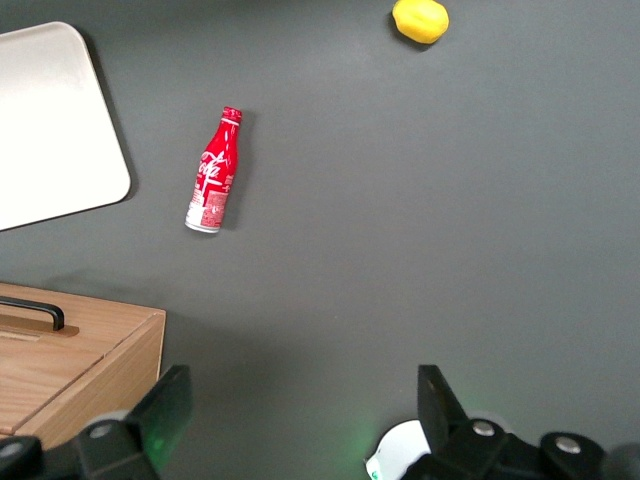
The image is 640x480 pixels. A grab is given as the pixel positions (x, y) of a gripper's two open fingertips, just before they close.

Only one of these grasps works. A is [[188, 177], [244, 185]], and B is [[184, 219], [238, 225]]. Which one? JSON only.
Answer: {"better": "A", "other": "off_balance"}

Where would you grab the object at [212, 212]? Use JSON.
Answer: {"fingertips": [[196, 164], [241, 177]]}

